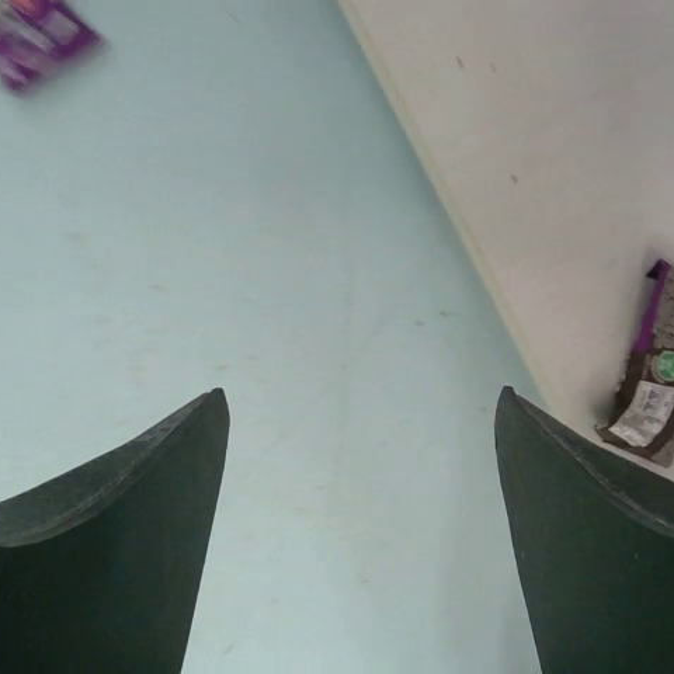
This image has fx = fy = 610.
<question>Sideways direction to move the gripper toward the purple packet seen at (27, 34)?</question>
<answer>Left</answer>
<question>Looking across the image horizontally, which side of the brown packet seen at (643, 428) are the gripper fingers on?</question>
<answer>Left</answer>
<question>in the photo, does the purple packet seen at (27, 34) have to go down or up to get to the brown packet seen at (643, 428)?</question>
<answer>Down</answer>
